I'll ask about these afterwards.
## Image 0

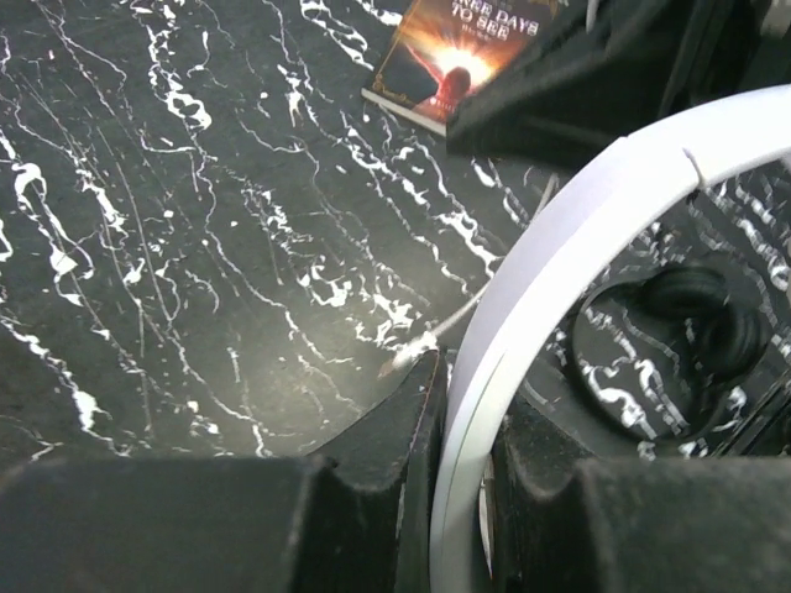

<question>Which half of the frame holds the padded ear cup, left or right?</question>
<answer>right</answer>
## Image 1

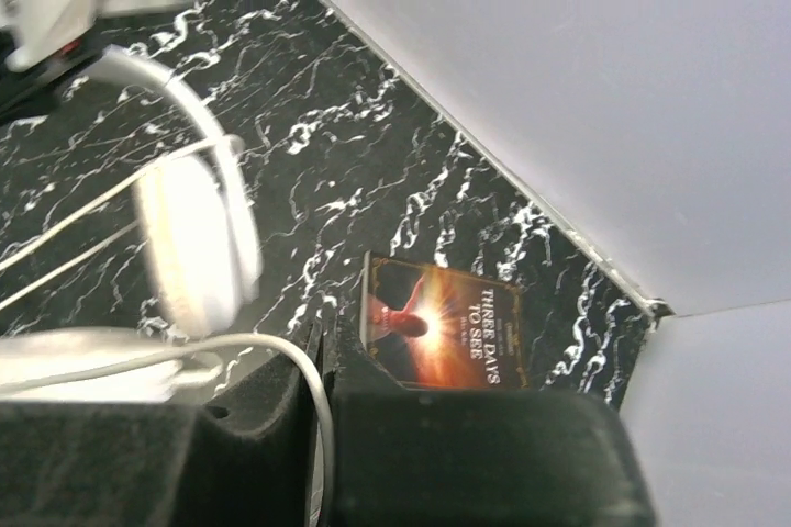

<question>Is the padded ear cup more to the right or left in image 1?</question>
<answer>left</answer>
